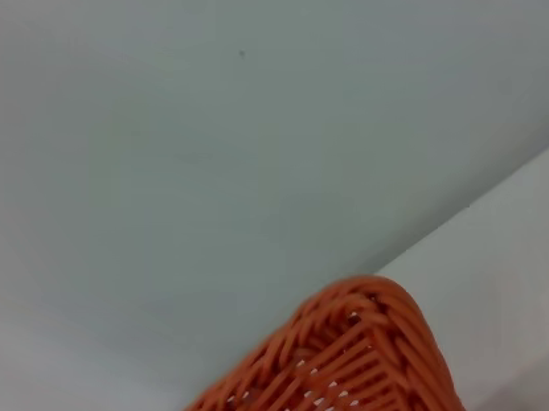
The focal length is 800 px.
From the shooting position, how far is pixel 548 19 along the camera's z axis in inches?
15.81

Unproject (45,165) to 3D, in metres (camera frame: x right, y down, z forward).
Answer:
(-0.135, -0.023, 0.472)

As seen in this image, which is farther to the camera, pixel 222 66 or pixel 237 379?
pixel 222 66

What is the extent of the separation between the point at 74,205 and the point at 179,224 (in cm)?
6.5

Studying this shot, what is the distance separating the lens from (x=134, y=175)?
0.475 meters

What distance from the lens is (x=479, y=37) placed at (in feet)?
1.342

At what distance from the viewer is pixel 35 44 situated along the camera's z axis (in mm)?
419

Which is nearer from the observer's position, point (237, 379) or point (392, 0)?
point (237, 379)

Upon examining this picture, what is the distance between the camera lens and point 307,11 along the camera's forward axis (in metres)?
0.404

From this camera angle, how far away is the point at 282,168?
467 mm

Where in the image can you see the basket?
(365,397)

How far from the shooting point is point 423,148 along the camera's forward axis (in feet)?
1.489

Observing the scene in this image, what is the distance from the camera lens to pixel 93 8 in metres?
0.406

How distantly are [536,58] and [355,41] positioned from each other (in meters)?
0.093

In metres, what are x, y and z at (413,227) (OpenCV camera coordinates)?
(0.085, 0.014, 0.494)

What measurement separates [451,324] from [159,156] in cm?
19.0
